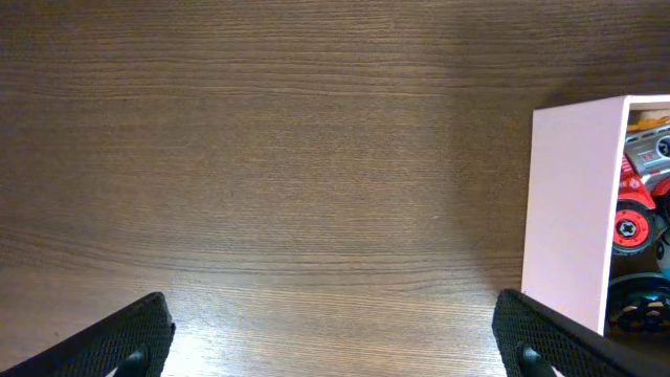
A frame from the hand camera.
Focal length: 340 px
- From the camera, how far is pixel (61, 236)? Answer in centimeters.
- ~34.0 centimeters
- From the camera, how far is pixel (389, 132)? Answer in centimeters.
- ~28.6 centimeters
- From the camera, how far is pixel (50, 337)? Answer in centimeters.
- ~35.9 centimeters
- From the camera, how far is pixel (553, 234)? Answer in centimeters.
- ~23.4 centimeters
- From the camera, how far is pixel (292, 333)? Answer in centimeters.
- ~32.2 centimeters
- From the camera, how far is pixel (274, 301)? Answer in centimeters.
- ~32.0 centimeters
